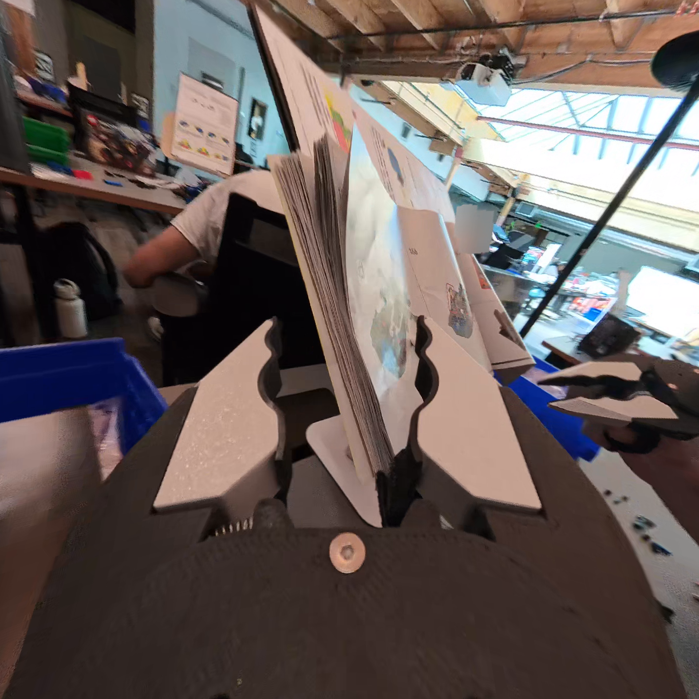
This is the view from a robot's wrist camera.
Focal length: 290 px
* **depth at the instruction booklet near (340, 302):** 16 cm
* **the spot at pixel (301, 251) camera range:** 15 cm
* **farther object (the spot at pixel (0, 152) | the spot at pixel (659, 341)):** The spot at pixel (659, 341)
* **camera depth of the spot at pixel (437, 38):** 422 cm
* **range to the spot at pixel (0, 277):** 158 cm
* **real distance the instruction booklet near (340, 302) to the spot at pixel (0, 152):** 110 cm
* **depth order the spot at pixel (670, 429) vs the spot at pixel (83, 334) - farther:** The spot at pixel (83, 334)
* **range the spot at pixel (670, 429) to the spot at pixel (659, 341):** 608 cm
